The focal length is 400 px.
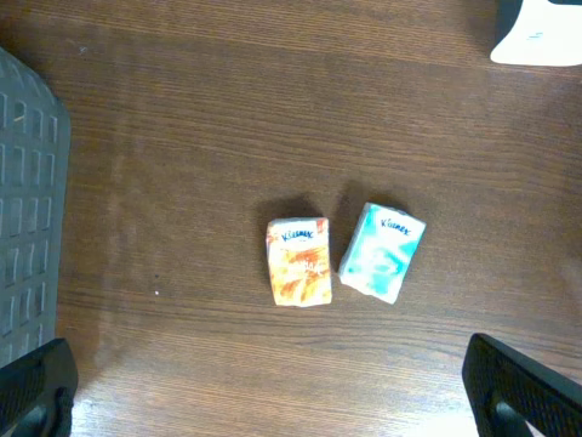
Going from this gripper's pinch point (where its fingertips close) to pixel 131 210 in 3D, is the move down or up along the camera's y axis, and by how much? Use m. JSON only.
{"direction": "up", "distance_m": 0.042}

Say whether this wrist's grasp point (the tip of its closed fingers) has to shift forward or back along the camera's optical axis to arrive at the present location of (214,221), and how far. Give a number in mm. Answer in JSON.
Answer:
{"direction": "forward", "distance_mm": 276}

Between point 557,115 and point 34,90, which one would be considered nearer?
point 34,90

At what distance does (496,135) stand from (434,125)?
58 millimetres

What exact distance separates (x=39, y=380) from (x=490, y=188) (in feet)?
1.254

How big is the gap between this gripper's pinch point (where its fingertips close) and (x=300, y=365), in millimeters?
303

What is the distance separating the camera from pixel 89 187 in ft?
1.206

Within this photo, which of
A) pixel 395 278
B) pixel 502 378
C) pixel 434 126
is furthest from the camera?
pixel 434 126

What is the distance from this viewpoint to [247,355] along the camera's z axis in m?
0.377

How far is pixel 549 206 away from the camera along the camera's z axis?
1.227ft

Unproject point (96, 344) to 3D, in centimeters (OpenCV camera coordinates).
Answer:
(-19.1, 12.3, 37.5)

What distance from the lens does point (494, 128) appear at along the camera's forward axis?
37.0 centimetres

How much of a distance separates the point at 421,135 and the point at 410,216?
0.248 ft

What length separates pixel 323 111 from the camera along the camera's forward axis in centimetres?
36.7

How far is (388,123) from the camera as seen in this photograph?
0.369 metres

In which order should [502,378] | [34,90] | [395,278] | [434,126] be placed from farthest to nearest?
1. [434,126]
2. [395,278]
3. [34,90]
4. [502,378]

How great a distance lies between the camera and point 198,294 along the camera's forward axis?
1.227 ft

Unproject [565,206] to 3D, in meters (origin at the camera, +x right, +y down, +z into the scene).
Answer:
(0.254, -0.011, 0.374)

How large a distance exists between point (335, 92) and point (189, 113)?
0.449ft

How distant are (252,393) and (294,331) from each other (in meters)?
0.074

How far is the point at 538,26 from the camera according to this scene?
0.310m

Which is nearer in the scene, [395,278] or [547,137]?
[395,278]

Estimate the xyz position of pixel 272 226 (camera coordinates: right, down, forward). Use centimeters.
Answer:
(-1.7, 0.7, 34.9)

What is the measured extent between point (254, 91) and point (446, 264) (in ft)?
0.793

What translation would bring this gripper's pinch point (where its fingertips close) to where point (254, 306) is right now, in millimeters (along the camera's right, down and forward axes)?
(-30, 50, 280)

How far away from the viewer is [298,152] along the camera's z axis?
0.369 metres

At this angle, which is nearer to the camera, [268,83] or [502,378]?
[502,378]
